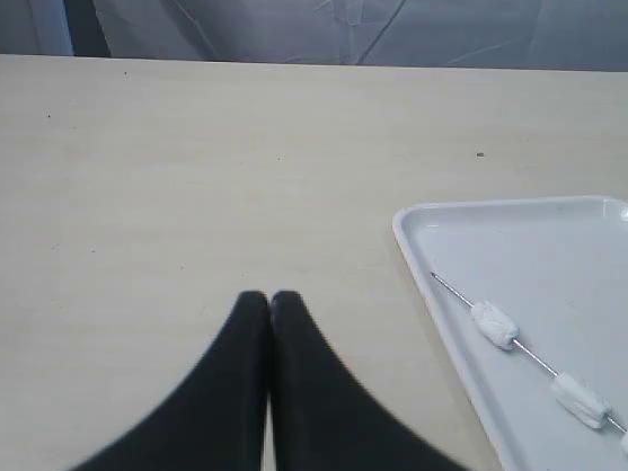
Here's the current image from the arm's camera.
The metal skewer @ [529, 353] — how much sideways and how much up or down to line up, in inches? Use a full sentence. Pointing the fingers straight at the metal skewer @ [529, 353] calls for a shift of 5.7 in right and 5.0 in down.
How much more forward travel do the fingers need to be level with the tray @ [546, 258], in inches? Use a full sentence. Ignoring sideways offset, the tray @ [546, 258] is ahead of the fingertips along the gripper's axis by 9.4 in.
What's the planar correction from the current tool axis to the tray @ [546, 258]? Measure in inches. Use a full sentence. The in-plane displacement from the gripper axis to the tray @ [546, 258] amounts to 7.5 in right and 4.4 in down.
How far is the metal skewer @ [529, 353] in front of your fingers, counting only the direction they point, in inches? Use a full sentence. The approach-axis offset between the TCP and the metal skewer @ [529, 353] is 6.2 in.
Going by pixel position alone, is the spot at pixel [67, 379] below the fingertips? Yes.
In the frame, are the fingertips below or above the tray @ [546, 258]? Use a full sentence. The fingertips appear below the tray @ [546, 258] in the frame.
